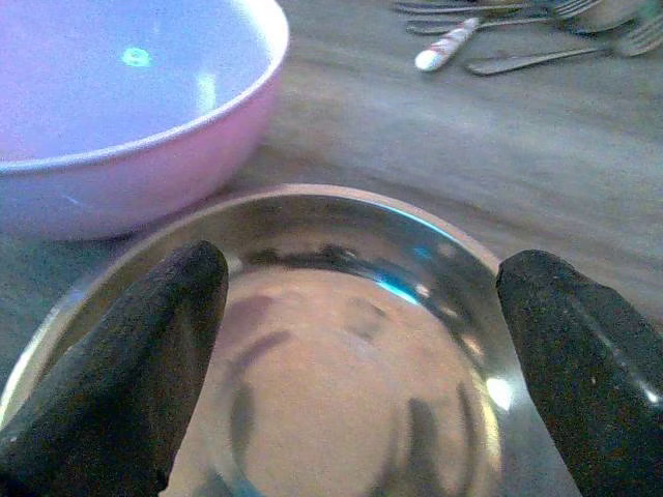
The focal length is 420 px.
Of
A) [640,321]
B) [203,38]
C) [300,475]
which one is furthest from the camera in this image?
[203,38]

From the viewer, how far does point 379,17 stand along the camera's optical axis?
12.81 inches

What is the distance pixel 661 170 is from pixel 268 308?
0.22 metres

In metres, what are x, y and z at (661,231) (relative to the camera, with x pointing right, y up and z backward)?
(0.151, 0.006, -0.191)

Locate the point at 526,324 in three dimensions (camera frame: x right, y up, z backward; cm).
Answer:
(3.9, -1.6, -8.3)

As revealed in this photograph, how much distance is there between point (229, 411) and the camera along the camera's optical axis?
0.13m

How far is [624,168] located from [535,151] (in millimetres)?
47

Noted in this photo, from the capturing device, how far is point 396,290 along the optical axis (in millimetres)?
153

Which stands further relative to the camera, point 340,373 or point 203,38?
point 203,38

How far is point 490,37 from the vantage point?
31.0cm

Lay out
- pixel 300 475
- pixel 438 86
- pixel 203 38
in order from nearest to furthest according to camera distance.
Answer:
pixel 300 475 → pixel 203 38 → pixel 438 86

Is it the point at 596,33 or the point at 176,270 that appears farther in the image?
the point at 596,33

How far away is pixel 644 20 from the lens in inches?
12.93

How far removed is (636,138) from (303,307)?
0.729ft

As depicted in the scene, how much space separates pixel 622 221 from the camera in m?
0.19

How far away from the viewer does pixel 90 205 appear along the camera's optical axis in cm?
11.8

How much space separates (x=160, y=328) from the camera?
6.5 cm

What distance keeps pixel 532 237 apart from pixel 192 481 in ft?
0.53

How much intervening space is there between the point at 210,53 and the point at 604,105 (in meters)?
0.24

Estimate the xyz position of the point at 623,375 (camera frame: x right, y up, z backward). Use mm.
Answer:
(42, -19, -60)

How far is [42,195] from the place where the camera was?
0.11 m

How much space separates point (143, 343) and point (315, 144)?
0.17 metres

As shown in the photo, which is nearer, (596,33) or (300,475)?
(300,475)
